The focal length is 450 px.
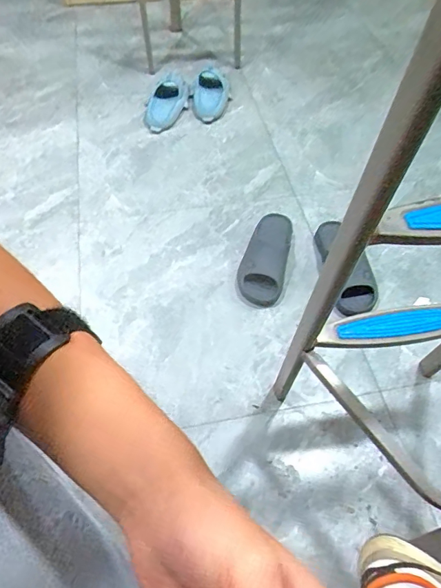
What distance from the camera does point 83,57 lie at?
1.64 m

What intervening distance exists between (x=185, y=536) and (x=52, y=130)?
4.768ft

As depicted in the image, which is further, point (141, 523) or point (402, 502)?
point (402, 502)

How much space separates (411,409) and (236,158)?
2.757 feet

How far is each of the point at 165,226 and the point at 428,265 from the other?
25.99 inches

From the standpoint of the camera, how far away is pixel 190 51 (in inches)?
68.84

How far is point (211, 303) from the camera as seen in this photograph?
3.313 ft

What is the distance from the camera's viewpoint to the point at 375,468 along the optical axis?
807 mm

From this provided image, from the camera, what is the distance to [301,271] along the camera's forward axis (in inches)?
42.70

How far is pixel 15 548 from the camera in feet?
0.88

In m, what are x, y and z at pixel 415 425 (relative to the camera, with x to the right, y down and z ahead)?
(0.374, 0.252, 0.855)

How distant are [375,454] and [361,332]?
11.26 inches

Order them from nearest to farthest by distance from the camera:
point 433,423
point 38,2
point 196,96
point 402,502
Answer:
point 402,502 < point 433,423 < point 196,96 < point 38,2

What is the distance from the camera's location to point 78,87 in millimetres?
1531

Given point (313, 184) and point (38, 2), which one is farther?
point (38, 2)

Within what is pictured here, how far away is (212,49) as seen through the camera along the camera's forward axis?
166.1cm

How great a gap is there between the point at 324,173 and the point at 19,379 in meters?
1.20

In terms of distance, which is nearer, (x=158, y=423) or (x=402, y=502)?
(x=158, y=423)

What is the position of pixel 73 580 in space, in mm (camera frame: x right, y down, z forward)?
(-89, 173, 270)

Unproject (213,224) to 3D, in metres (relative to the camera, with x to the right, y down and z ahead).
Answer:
(-0.019, -0.180, 1.157)

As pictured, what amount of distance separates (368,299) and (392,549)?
1.927 ft

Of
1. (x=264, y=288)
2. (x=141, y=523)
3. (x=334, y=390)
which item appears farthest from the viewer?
(x=264, y=288)

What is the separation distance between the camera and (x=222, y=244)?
3.670 ft
